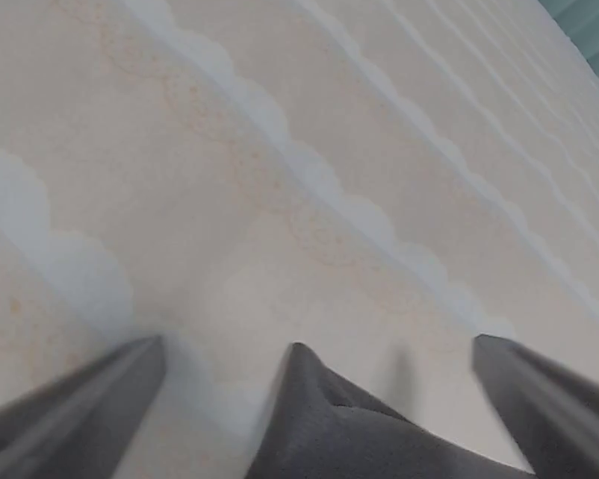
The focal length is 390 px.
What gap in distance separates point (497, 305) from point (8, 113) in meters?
0.19

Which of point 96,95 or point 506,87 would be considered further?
point 506,87

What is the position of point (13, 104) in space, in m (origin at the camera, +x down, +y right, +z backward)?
(-0.032, -0.076, -0.084)

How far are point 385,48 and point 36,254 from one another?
0.19 meters

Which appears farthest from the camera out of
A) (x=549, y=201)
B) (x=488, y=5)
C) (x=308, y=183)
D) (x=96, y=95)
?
(x=488, y=5)

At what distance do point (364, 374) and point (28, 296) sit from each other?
92mm

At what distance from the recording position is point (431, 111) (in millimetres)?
194

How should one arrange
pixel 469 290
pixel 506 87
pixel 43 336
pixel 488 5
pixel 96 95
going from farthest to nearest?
pixel 488 5
pixel 506 87
pixel 469 290
pixel 96 95
pixel 43 336

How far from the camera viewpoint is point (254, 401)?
0.320 ft

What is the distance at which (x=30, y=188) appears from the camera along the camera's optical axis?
0.08 m

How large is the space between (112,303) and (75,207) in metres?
0.03

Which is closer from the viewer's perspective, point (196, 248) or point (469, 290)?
point (196, 248)

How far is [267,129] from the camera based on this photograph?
0.13 metres

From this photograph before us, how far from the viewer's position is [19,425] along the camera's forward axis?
59 mm

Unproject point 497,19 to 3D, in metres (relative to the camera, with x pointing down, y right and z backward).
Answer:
(-0.255, 0.239, -0.378)

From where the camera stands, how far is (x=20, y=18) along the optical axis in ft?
0.29

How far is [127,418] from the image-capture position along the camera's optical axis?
0.262 feet

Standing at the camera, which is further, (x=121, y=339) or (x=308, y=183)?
(x=308, y=183)

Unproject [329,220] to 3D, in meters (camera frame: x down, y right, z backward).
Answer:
(-0.006, 0.010, -0.130)

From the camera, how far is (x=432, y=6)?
0.26 m

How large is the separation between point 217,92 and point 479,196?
0.463ft

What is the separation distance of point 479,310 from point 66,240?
0.15 meters

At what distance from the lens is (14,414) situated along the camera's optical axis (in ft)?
0.20
